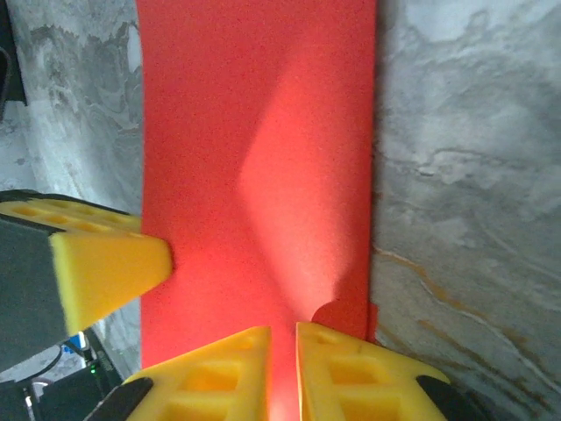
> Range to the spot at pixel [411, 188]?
Estimated at 0.063 m.
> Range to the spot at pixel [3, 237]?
Estimated at 0.108 m.
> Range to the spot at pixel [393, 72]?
Estimated at 0.060 m.
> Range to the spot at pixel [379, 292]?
Estimated at 0.074 m.
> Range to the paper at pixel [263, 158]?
Estimated at 0.089 m.
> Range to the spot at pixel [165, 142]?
Estimated at 0.124 m.
